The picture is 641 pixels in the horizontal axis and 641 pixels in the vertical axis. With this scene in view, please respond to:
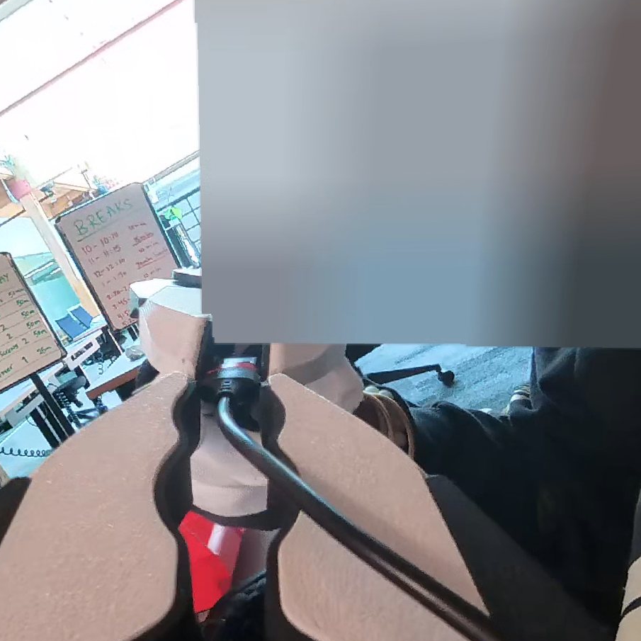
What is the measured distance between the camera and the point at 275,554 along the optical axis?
0.075m

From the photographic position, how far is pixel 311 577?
72 millimetres

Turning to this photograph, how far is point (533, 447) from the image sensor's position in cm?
39.5

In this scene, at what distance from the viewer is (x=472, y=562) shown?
78 millimetres

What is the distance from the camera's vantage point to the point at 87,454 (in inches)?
3.59

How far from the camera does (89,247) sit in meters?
1.472

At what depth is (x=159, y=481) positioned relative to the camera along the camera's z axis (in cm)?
8.7
